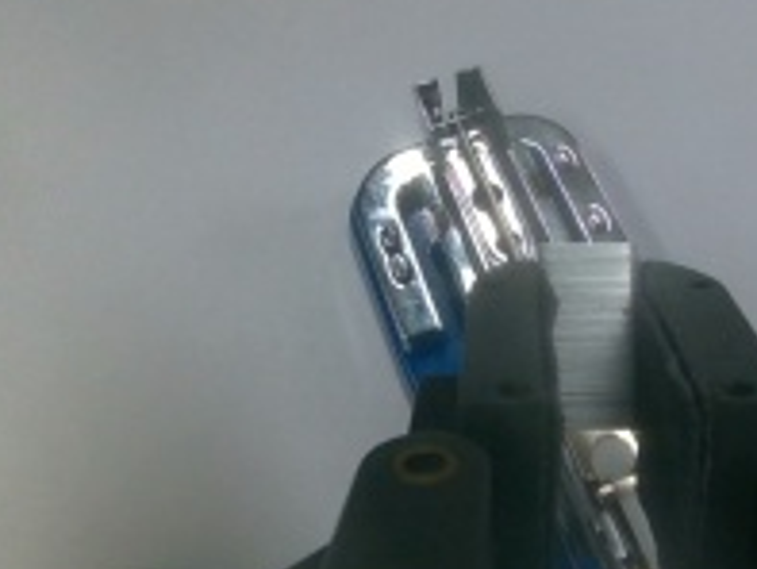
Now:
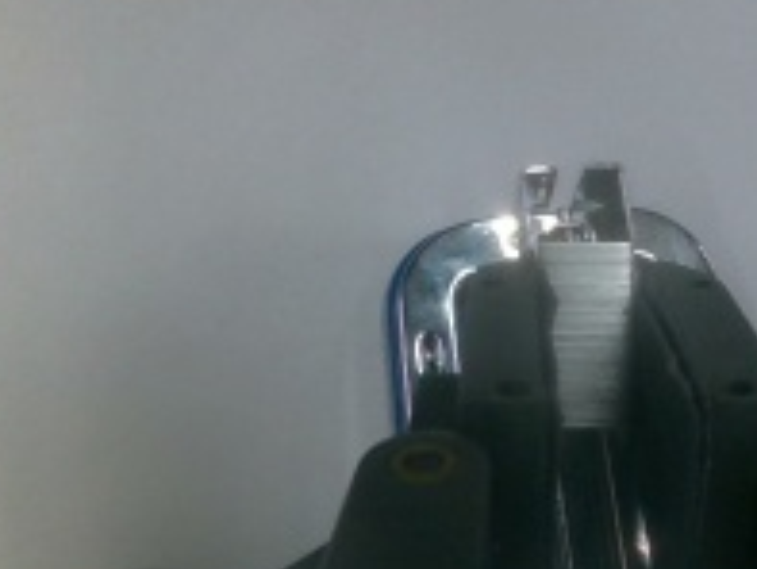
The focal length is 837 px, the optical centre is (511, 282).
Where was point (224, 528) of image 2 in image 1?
[273, 412]
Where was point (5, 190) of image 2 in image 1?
[52, 232]
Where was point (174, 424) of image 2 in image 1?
[219, 354]
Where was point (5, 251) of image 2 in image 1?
[63, 273]
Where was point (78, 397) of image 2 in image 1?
[143, 355]
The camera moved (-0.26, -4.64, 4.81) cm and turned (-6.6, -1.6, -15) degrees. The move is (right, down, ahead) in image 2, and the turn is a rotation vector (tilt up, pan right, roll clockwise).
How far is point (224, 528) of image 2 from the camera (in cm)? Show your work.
Match in image 1: (273, 412)
Lens distortion: small
Without the rotation = (273, 412) rotated by (6.6, 1.6, 15) degrees = (287, 253)
Disparity in y = 253 - 528 = -275 px
Pixels from centre = 253 - 282 = -29 px
Depth = (focal length * move down - pixels from centre * move ahead) / disparity = (837 * (-4.64) - (-29) * 4.81) / (-275) = (-3883.68 - (-139.49)) / (-275) = -3744.19 / (-275) = 13.6 cm
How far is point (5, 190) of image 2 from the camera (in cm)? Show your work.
Match in image 1: (52, 232)
Lens distortion: small
Without the rotation = (52, 232) rotated by (6.6, 1.6, 15) degrees = (113, 21)
Disparity in y = 21 - 190 = -169 px
Pixels from centre = 21 - 282 = -261 px
Depth = (focal length * move down - pixels from centre * move ahead) / disparity = (837 * (-4.64) - (-261) * 4.81) / (-169) = (-3883.68 - (-1255.41)) / (-169) = -2628.27 / (-169) = 15.6 cm
